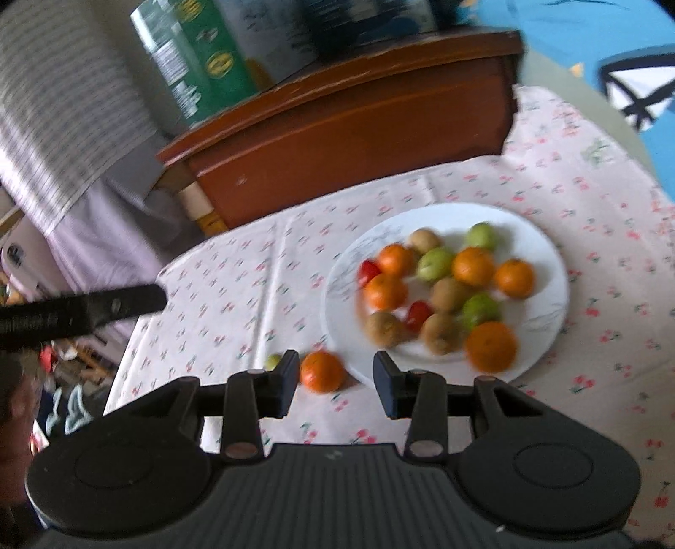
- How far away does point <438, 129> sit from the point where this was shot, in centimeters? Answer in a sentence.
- The estimated depth of point <438, 129> from the camera is 34.0 cm.
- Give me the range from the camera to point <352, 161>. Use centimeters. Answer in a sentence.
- Point <352, 161> has a depth from the camera of 38.4 cm.
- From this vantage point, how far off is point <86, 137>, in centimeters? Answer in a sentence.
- From where the picture was taken, point <86, 137> is about 42.4 cm away.
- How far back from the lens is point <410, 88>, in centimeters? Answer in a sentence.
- Measured from the camera, point <410, 88> is 30.5 cm away.
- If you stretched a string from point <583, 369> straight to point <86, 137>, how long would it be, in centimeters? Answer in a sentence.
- The estimated distance from point <86, 137> to point <583, 369> is 78.7 cm.
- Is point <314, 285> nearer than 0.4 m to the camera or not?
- Yes
